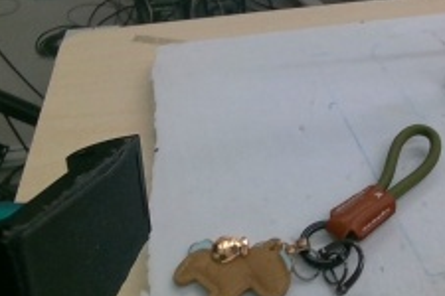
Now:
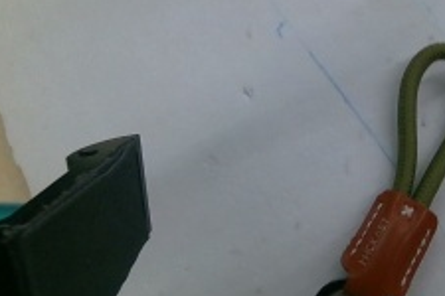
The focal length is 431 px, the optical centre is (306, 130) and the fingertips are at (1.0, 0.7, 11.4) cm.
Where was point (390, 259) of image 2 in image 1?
[359, 213]
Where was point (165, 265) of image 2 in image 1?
[221, 192]
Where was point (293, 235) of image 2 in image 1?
[304, 200]
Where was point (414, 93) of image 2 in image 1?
[400, 144]
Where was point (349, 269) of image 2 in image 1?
[333, 216]
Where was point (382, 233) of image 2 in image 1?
[359, 201]
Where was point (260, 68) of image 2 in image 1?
[312, 119]
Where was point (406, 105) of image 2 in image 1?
[394, 148]
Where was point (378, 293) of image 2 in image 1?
[347, 227]
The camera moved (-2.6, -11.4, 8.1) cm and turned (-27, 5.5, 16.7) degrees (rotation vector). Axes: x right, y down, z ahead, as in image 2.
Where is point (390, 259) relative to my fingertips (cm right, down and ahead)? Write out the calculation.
In image 1: (359, 213)
Lens distortion: small
Without the rotation = (359, 213) rotated by (27, -5.5, -16.7) degrees = (310, -5)
Parallax in y = -5 - 259 = -264 px
Pixels from centre = -5 - 130 = -135 px
Depth = (focal length · move down - pixels from centre · move ahead) / parallax = (431 · (-11.4) - (-135) · 8.1) / (-264) = (-4913.4 - (-1093.5)) / (-264) = -3819.9 / (-264) = 14.5 cm
Right of the camera = (x - centre x) · depth / focal length = (390 - 306) · 14.5 / 431 = 2.8 cm
Down from the camera = (y - centre y) · depth / focal length = (259 - 130) · 14.5 / 431 = 4.3 cm
From the fingertips = (right, down, depth) - fingertips = (2.8, 4.3, 14.5) - (1.0, 0.7, 11.4) = (1.8, 3.6, 3.1) cm
Between the fingers? no
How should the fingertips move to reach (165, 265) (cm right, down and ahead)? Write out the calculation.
In image 1: (221, 192)
Lens distortion: small
Without the rotation = (221, 192) rotated by (27, -5.5, -16.7) degrees = (165, 16)
Parallax in y = 16 - 265 = -249 px
Pixels from centre = 16 - 130 = -114 px
Depth = (focal length · move down - pixels from centre · move ahead) / parallax = (431 · (-11.4) - (-114) · 8.1) / (-249) = (-4913.4 - (-923.4)) / (-249) = -3990 / (-249) = 16.0 cm
Right of the camera = (x - centre x) · depth / focal length = (165 - 306) · 16.0 / 431 = -5.2 cm
Down from the camera = (y - centre y) · depth / focal length = (265 - 130) · 16.0 / 431 = 5.0 cm
From the fingertips = (right, down, depth) - fingertips = (-5.2, 5.0, 16.0) - (1.0, 0.7, 11.4) = (-6.2, 4.3, 4.6) cm
Between the fingers? no
